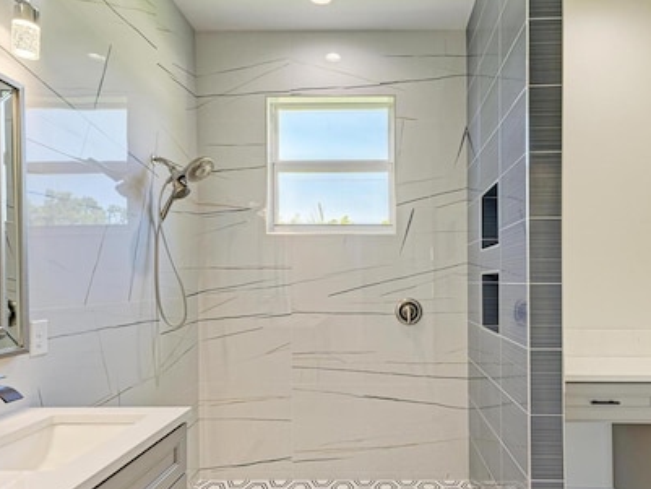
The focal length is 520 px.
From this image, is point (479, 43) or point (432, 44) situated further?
point (432, 44)

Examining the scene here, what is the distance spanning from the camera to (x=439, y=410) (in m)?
3.17

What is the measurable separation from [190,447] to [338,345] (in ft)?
3.57

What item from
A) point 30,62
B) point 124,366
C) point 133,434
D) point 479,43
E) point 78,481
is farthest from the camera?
point 479,43

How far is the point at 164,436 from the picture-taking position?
4.93ft

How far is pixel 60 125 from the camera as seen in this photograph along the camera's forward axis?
1979 mm

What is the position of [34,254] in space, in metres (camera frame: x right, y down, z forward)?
(-0.94, 0.04, 1.80)

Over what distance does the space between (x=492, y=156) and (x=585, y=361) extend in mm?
1176

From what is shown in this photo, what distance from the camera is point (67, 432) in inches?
61.8

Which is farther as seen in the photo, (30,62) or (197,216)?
(197,216)

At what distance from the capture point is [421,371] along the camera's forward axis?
3.19 metres

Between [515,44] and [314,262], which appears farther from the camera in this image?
[314,262]

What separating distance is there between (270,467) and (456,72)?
274 cm

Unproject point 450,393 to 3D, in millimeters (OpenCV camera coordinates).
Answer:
(784, 934, 3161)

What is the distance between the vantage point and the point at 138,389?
2488mm

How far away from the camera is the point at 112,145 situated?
7.78 feet

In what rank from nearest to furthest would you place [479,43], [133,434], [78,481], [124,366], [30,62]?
[78,481], [133,434], [30,62], [124,366], [479,43]

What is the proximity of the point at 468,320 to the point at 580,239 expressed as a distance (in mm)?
804

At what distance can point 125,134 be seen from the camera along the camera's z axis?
2.49 metres

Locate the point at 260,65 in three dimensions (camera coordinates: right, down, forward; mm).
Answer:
(-395, -1111, 3416)

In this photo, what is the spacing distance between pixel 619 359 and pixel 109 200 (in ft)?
8.54

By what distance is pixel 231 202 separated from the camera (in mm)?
3371

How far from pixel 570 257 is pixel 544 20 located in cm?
146
